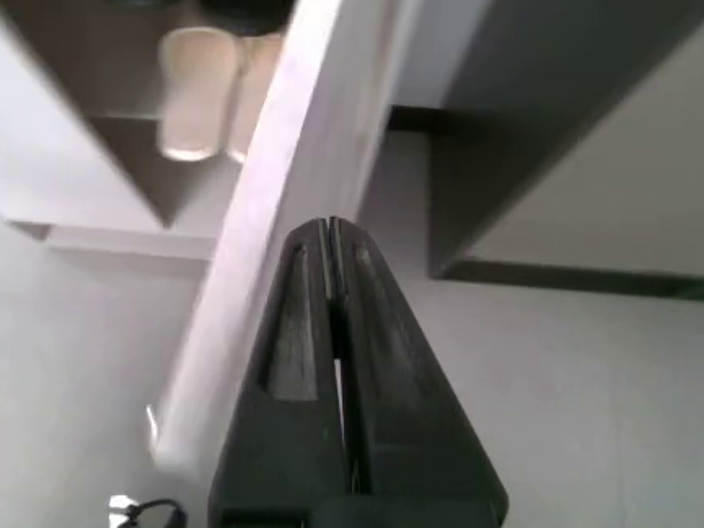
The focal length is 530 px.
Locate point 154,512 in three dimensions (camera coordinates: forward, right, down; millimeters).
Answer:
(913, -354, 445)

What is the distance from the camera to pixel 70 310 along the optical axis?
3.104 ft

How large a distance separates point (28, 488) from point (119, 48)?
0.80 metres

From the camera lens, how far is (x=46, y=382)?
3.079 feet

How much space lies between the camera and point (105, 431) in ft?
3.06

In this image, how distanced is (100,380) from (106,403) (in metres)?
0.04

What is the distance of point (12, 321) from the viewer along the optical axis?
937 mm

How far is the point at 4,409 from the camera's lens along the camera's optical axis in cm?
92.7

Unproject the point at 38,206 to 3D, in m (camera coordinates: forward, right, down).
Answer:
(0.798, -0.501, -0.093)

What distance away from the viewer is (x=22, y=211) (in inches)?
32.50

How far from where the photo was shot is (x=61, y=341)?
0.94 metres

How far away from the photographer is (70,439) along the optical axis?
36.49 inches

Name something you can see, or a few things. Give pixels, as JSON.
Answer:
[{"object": "beige slippers", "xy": [212, 113]}, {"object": "door", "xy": [279, 219]}]
